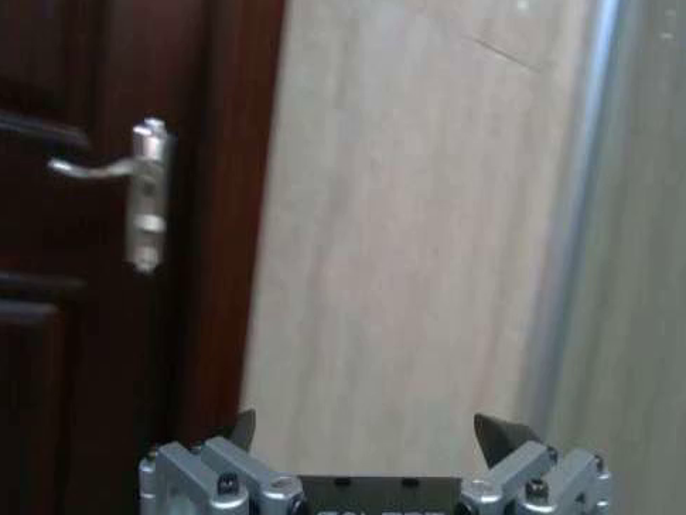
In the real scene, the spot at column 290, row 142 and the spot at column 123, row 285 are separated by 24.9 centimeters, point to point.
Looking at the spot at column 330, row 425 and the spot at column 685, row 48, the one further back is the spot at column 685, row 48.
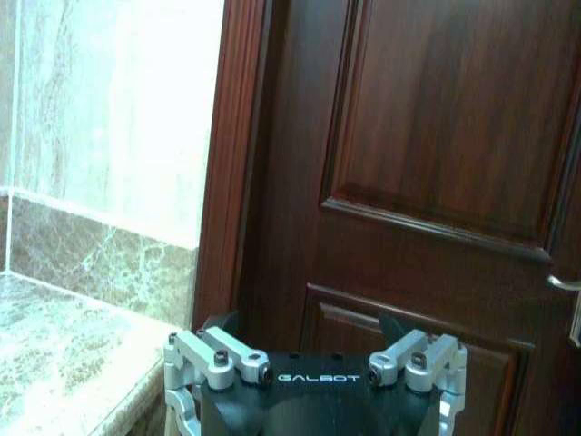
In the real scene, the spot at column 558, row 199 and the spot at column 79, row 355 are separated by 79.3 centimeters, point to point.
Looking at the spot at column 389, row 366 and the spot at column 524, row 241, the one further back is the spot at column 524, row 241.
